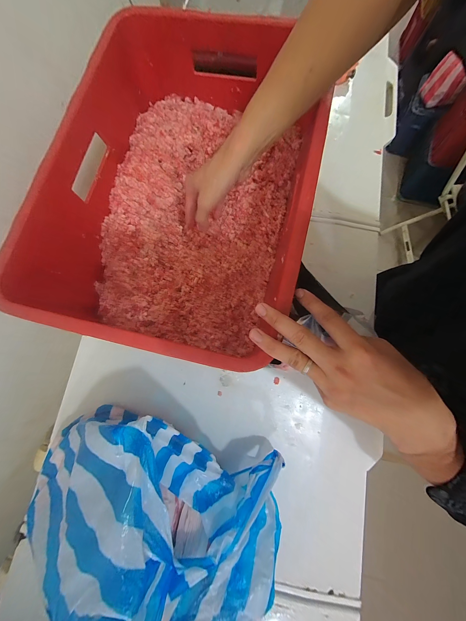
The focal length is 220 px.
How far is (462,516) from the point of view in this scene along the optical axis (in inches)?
11.96

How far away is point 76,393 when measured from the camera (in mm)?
464

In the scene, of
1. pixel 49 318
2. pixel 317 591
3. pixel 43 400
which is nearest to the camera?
pixel 49 318

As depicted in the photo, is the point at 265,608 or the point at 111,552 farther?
the point at 265,608

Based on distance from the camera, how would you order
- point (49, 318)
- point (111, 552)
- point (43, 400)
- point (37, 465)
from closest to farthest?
point (111, 552) → point (49, 318) → point (37, 465) → point (43, 400)

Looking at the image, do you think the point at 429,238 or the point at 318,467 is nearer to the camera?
the point at 318,467

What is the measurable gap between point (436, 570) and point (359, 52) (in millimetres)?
2390

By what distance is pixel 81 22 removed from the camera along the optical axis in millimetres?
458

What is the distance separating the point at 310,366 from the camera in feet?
0.727

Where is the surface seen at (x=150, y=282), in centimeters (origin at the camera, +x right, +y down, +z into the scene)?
(-15.8, -5.2, 41.8)

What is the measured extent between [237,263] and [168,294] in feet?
0.497

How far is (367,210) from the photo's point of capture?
1.871 ft

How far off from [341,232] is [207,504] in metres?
0.613

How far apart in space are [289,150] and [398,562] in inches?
90.36

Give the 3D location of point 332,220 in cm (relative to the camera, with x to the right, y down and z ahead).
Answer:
(23.9, -21.8, 55.6)

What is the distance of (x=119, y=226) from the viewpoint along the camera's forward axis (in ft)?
1.306

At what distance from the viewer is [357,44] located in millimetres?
251

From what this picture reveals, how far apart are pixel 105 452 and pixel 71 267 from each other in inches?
11.31

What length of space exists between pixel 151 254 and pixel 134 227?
5.7 cm

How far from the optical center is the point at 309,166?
0.291m

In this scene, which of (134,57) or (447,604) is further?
(447,604)

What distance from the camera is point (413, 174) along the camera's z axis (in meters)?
1.653

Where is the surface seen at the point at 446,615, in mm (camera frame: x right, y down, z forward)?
(1141, 1641, 1198)
